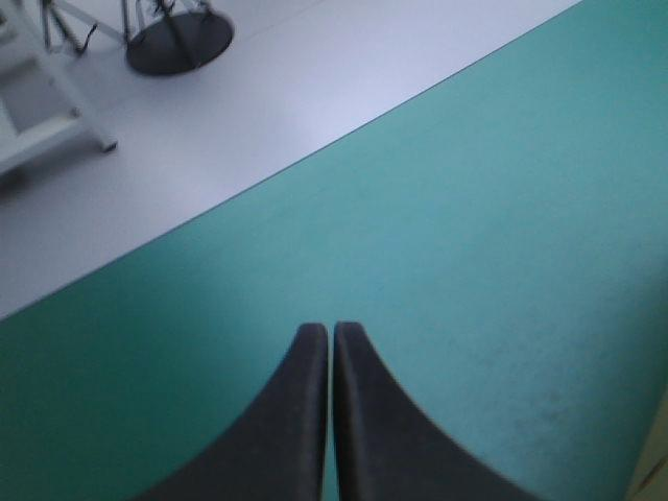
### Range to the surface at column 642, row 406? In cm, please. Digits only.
33

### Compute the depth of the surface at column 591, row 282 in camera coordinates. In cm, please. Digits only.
39

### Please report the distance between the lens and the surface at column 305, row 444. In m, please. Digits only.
0.07

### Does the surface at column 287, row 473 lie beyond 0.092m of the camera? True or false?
false

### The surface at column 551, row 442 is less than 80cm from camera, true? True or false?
true

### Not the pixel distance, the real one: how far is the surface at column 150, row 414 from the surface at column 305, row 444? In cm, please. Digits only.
35

